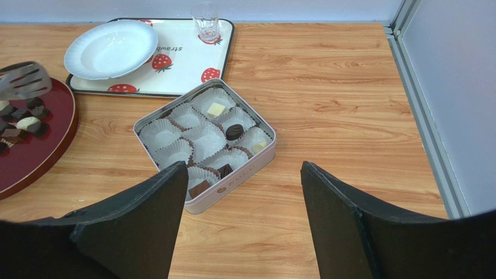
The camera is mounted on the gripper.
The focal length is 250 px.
how far r the fingers from the chocolate
Report lengths in m.

0.295 m

